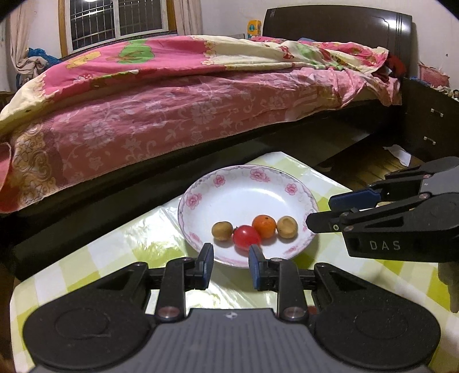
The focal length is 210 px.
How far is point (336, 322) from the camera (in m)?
0.05
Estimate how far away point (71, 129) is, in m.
0.22
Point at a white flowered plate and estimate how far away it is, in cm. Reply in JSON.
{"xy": [233, 194], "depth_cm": 33.0}
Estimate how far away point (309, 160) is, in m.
0.55
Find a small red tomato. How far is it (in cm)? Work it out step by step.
Position in the image: (246, 236)
Endpoints: (234, 243), (257, 232)
Apparent size = sqrt((257 - 234)**2 + (243 - 232)**2) = 25 px
Real size ~ 3.0 cm
Depth = focal length * real size / apparent size = 210 * 3.0 / 25 = 25.2 cm
